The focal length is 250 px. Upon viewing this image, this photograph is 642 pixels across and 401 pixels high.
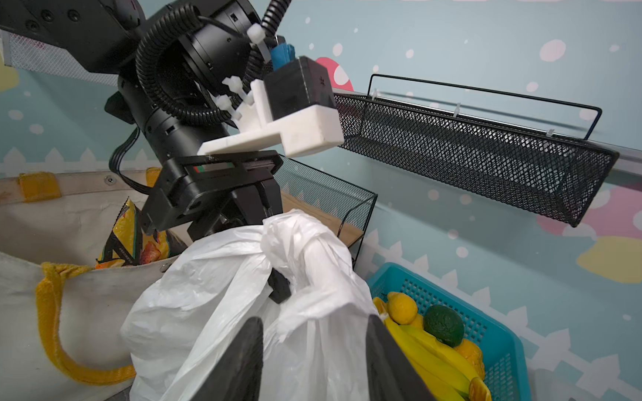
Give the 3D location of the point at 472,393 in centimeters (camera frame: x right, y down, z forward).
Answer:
(19.7, 23.5, 33.8)

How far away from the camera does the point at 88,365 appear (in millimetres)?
254

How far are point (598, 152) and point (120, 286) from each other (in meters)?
0.502

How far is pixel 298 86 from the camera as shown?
5.12 inches

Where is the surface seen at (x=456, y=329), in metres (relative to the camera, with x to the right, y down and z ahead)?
(0.241, 0.215, 0.458)

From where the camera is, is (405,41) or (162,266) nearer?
(162,266)

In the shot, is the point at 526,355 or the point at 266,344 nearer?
the point at 266,344

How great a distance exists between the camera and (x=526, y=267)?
18.26 inches

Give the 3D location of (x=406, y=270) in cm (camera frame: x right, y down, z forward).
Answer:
(19.4, 14.9, 57.6)

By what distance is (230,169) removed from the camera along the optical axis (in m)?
0.168

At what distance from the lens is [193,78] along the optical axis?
0.193 meters

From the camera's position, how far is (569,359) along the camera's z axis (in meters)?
0.447

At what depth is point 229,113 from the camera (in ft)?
0.553

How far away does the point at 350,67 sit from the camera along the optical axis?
603mm

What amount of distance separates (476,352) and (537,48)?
50.2 centimetres

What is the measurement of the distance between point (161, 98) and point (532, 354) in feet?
2.198

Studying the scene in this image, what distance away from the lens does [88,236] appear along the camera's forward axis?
0.378 meters

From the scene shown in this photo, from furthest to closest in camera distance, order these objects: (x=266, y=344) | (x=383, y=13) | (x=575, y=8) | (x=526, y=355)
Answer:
(x=383, y=13), (x=526, y=355), (x=575, y=8), (x=266, y=344)

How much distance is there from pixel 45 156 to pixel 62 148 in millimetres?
34

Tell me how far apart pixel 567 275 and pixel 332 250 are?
1.705 ft

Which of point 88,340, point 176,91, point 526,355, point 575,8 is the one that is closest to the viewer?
point 176,91

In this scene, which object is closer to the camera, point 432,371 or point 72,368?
point 72,368

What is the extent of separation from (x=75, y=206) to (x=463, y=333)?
666mm
